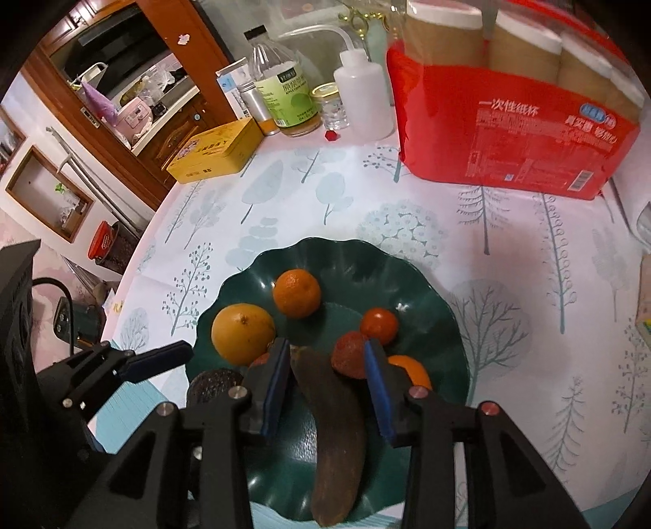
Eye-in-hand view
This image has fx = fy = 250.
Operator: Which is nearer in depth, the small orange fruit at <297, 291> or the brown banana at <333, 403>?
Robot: The brown banana is in front.
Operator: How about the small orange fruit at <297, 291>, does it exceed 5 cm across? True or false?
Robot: false
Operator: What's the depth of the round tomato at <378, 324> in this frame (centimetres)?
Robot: I'd say 17.0 cm.
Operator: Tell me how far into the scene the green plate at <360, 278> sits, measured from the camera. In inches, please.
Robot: Roughly 7.9 in from the viewpoint.
